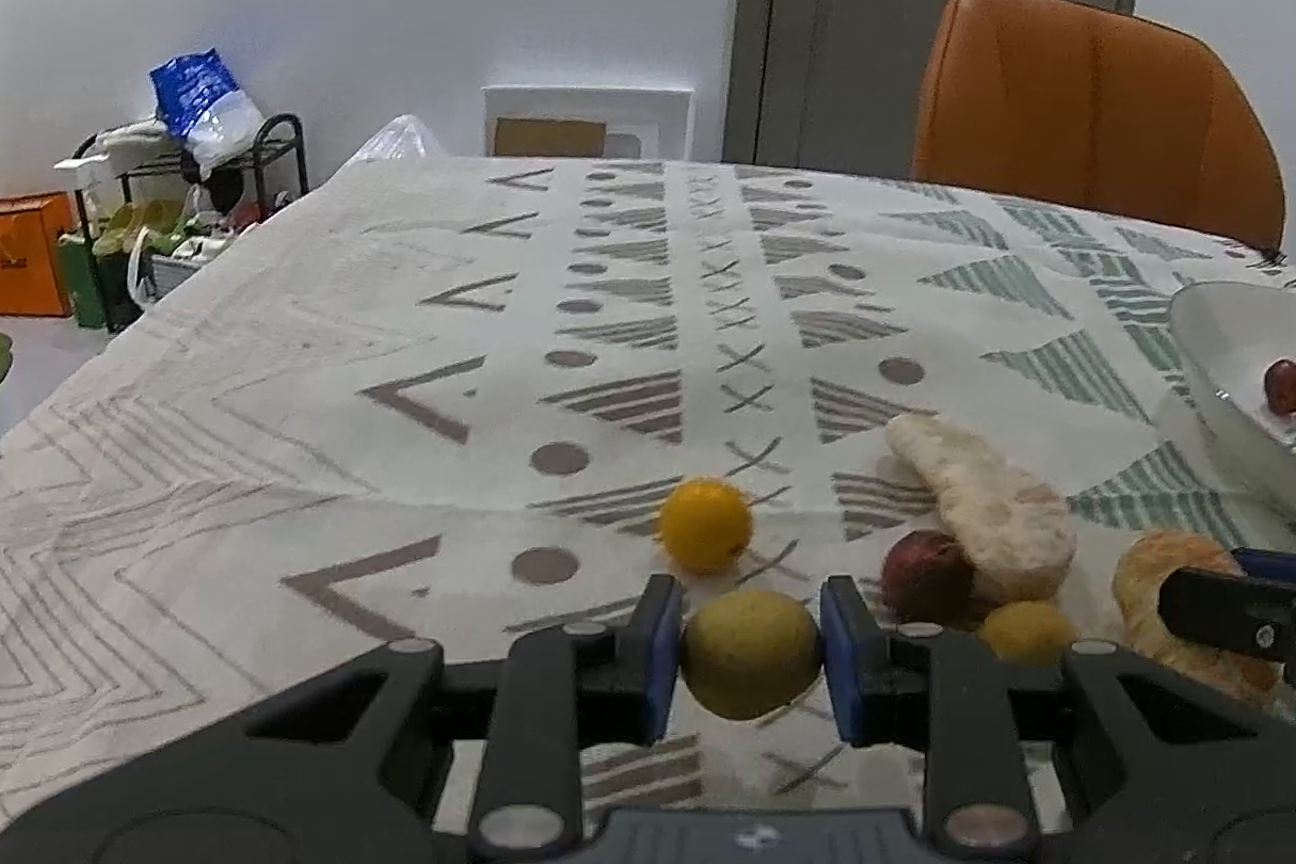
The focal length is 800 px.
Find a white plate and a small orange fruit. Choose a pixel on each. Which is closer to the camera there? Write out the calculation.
White plate: at (1233, 332), depth: about 33.6 cm
Small orange fruit: at (700, 524), depth: about 20.5 cm
Compare the depths: 20.5 < 33.6
Answer: small orange fruit
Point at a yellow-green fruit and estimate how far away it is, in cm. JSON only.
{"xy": [748, 654], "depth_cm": 12.5}
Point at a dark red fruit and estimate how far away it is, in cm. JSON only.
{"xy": [1286, 380], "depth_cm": 30.1}
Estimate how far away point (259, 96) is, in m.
1.492
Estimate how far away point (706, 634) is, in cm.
12.8
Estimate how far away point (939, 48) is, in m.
0.679
